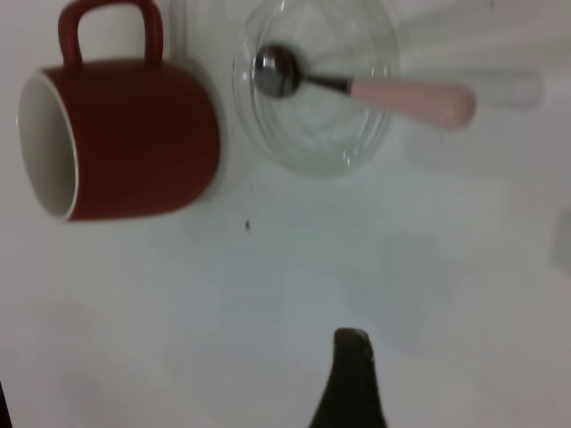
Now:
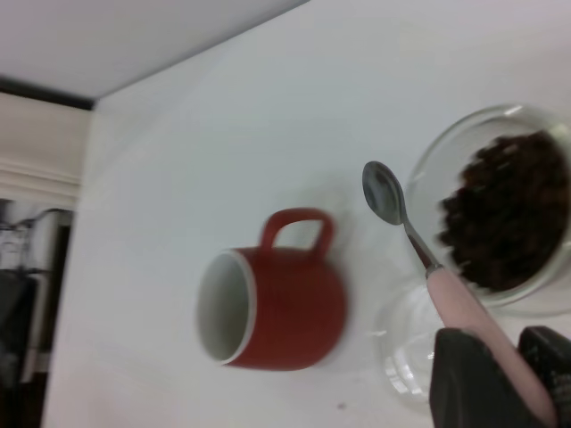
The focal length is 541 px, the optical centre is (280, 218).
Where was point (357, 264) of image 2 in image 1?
[204, 52]
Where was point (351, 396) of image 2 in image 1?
[252, 208]
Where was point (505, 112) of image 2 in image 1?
out of view
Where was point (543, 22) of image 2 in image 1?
out of view
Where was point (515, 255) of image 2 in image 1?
out of view
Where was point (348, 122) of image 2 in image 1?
out of view
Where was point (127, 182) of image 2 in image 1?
out of view
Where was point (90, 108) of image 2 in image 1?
out of view
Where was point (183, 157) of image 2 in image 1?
[12, 60]
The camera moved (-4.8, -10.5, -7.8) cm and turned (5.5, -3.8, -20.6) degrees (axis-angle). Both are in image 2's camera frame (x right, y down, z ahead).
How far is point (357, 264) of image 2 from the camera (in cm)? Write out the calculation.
Same point in image 1: (204, 52)
Lens distortion: small
With the camera's turn undone = (204, 52) rotated by (-5.5, 3.8, 20.6) degrees = (293, 98)
Shift in y = 98 - 264 = -166 px
Pixels from centre = 98 - 218 = -120 px
Depth = (focal length * move down - pixels from centre * move ahead) / shift = (541 * (-10.5) - (-120) * (-7.8)) / (-166) = (-5680.5 - 936) / (-166) = -6616.5 / (-166) = 39.9 cm
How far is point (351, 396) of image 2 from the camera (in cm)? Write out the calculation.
Same point in image 1: (252, 208)
Lens distortion: small
With the camera's turn undone = (252, 208) rotated by (-5.5, 3.8, 20.6) degrees = (283, 256)
Shift in y = 256 - 396 = -140 px
Pixels from centre = 256 - 218 = 38 px
Depth = (focal length * move down - pixels from centre * move ahead) / shift = (541 * (-10.5) - 38 * (-7.8)) / (-140) = (-5680.5 - (-296.4)) / (-140) = -5384.1 / (-140) = 38.5 cm
